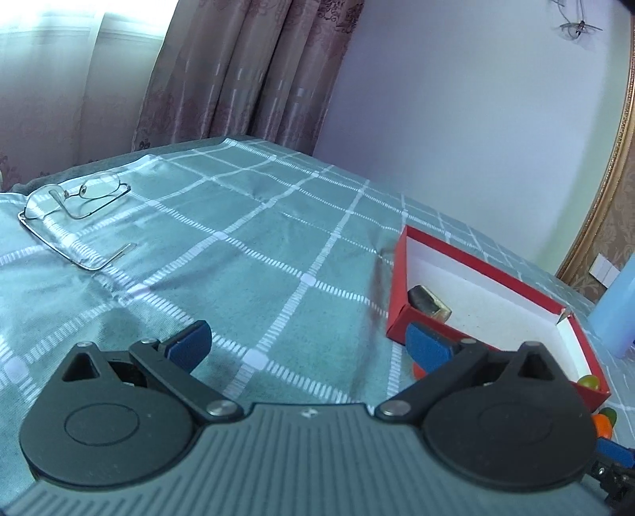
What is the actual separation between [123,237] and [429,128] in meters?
1.18

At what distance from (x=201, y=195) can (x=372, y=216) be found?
0.26 m

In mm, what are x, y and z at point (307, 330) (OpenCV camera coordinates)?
(-1, 55, 202)

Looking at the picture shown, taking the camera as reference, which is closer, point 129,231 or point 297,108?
point 129,231

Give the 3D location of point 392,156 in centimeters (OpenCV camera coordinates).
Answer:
(35.0, -40.4, 118.0)

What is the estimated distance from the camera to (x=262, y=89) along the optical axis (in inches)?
35.98

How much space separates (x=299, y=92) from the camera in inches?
43.94

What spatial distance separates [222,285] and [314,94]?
1217mm

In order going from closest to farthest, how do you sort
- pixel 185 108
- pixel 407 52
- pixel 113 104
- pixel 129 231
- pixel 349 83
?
pixel 129 231, pixel 113 104, pixel 185 108, pixel 407 52, pixel 349 83

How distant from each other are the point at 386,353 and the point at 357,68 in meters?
1.29

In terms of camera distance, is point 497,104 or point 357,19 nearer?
point 497,104

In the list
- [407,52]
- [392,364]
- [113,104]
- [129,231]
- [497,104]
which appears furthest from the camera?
[407,52]

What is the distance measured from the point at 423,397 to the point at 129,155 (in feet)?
1.52

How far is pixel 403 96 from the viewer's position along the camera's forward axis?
1.07m

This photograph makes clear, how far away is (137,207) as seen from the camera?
258 mm

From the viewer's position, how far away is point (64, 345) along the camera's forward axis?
109 mm

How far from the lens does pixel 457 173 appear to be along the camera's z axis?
1.06 m

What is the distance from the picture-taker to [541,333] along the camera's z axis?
0.31m

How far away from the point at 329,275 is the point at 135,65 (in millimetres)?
821

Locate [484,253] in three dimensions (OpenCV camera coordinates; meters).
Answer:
(0.336, 0.004, 0.500)

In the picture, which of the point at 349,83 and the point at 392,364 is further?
the point at 349,83

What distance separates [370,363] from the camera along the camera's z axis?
7.52 inches

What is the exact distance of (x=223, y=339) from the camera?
0.17m
